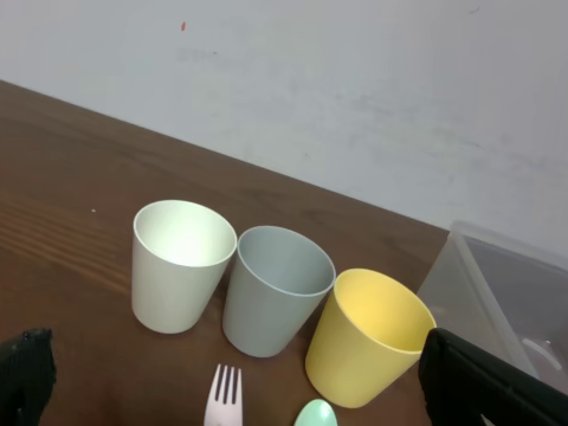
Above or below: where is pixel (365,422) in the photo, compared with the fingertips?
below
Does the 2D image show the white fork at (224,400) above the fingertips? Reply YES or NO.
NO
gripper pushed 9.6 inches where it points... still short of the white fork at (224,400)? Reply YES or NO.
NO
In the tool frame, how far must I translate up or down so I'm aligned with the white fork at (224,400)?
6.4 inches down
